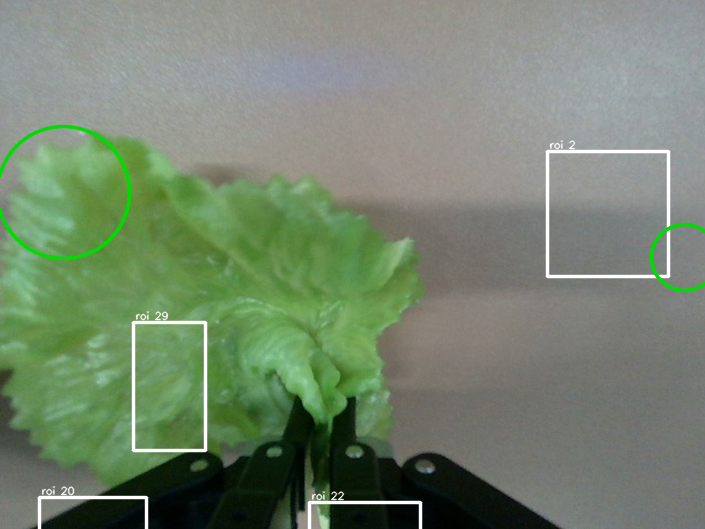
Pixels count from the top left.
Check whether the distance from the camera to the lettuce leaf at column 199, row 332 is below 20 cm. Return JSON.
{"result": true}
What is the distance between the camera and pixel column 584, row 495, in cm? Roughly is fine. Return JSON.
{"result_cm": 18}
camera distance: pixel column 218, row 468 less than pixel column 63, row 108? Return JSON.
{"result": true}
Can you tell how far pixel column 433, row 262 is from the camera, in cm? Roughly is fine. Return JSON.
{"result_cm": 15}
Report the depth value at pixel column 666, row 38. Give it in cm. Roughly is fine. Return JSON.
{"result_cm": 13}
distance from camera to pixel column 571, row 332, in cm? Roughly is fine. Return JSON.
{"result_cm": 16}
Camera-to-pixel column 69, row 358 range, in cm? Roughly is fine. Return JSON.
{"result_cm": 13}
